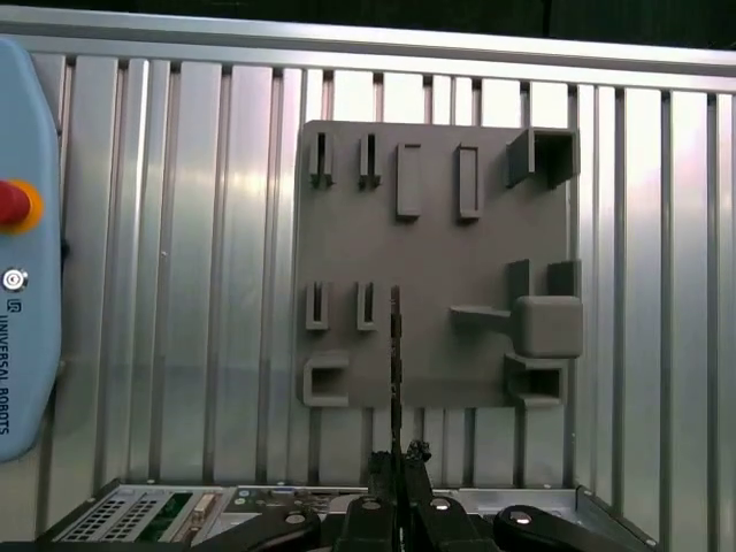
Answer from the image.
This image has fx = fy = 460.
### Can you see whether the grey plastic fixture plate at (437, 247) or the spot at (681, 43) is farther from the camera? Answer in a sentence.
That would be the spot at (681, 43).

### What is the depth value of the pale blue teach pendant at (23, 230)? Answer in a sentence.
It's about 30 centimeters away.

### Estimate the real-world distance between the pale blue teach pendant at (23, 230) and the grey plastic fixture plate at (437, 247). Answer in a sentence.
It's about 29 centimeters.

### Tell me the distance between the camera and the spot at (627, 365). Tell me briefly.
Approximately 36 centimeters.

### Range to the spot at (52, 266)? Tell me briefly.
Depth: 31 centimeters.

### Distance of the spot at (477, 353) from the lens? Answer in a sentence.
I'd say 35 centimeters.

